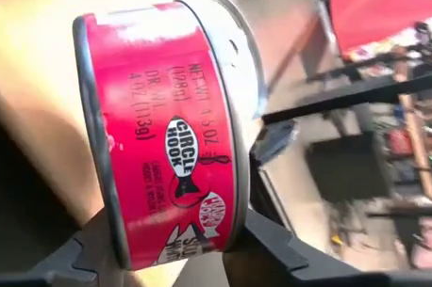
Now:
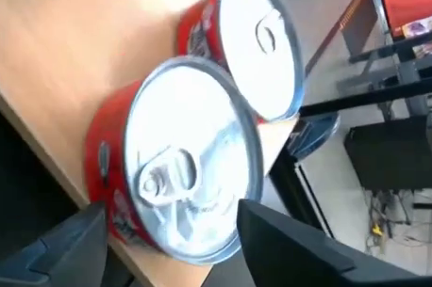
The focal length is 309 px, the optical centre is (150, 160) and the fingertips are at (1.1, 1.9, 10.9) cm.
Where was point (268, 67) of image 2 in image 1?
[236, 77]
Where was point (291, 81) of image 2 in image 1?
[255, 88]
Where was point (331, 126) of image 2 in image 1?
[290, 133]
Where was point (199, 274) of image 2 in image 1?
[179, 263]
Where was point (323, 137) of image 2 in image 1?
[284, 144]
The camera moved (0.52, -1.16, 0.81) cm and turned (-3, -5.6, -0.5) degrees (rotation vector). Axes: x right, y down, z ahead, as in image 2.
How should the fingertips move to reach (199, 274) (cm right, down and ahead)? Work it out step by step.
Same point in image 1: (179, 263)
Lens distortion: small
Without the rotation = (179, 263) rotated by (3, 5.6, 0.5) degrees = (208, 247)
Parallax in y = 247 − 274 = -27 px
Pixels from centre = 247 − 160 = 87 px
Depth = (focal length × move down − pixels from centre × move ahead) / parallax = (309 × (-1.16) − 87 × 0.81) / (-27) = (-358.44 − 70.47) / (-27) = -428.91 / (-27) = 15.9 cm
Right of the camera = (x − centre x) × depth / focal length = (199 − 150) × 15.9 / 309 = 2.5 cm
Down from the camera = (y − centre y) × depth / focal length = (274 − 160) × 15.9 / 309 = 5.9 cm
Offset = (right, down, depth) − fingertips = (2.5, 5.9, 15.9) − (1.1, 1.9, 10.9) = (1.4, 4.0, 5.0) cm
Would closing now pinch that exact spot? no
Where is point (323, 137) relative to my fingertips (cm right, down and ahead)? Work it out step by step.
Same point in image 1: (284, 144)
Lens distortion: small
Without the rotation = (284, 144) rotated by (3, 5.6, 0.5) degrees = (322, 128)
Parallax in y = 128 − 137 = -9 px, too small to triangulate
Depth by eye ≈ 28.8 cm
Right of the camera = (x − centre x) × depth / focal length = (323 − 150) × 28.8 / 309 = 16.1 cm
Down from the camera = (y − centre y) × depth / focal length = (137 − 160) × 28.8 / 309 = -2.1 cm
Offset = (right, down, depth) − fingertips = (16.1, -2.1, 28.8) − (1.1, 1.9, 10.9) = (15.0, -4.0, 17.9) cm
Would closing now pinch that exact spot? no
